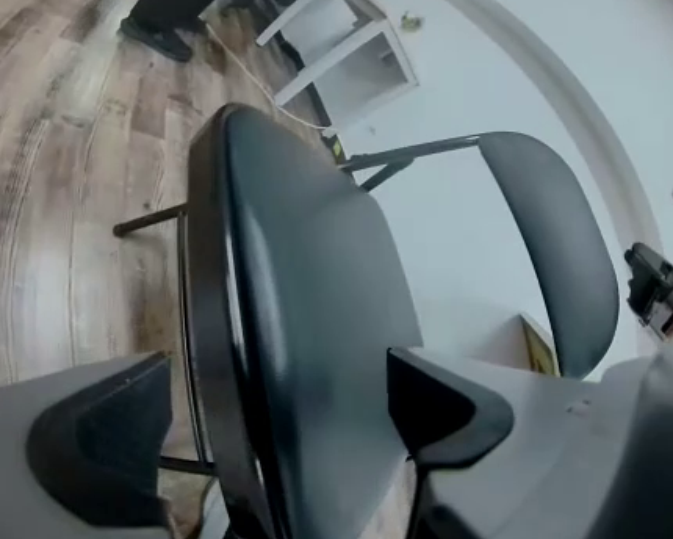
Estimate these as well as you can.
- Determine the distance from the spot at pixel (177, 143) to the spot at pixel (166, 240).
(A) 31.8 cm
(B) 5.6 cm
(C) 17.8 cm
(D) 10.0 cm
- A
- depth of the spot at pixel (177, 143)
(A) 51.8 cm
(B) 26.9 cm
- A
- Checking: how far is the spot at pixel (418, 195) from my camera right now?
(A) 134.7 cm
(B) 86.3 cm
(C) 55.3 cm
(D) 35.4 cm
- A
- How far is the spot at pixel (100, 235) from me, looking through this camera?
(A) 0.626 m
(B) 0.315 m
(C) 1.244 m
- B
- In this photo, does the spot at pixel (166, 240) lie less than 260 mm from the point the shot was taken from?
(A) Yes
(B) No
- B
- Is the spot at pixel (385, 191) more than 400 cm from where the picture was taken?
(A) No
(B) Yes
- A
